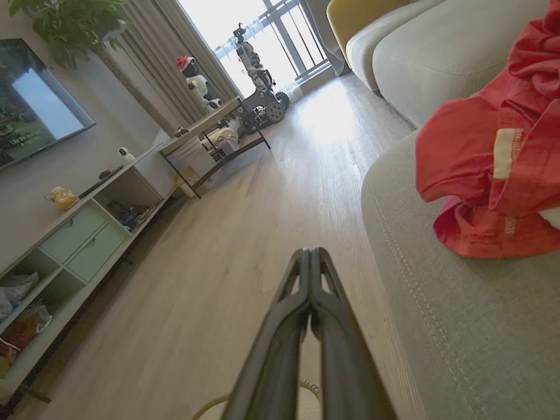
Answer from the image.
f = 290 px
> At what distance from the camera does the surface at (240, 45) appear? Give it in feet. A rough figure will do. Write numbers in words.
Ten feet.
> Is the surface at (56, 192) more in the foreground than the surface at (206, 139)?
Yes.
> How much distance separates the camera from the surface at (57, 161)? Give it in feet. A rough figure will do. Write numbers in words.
Seven feet.
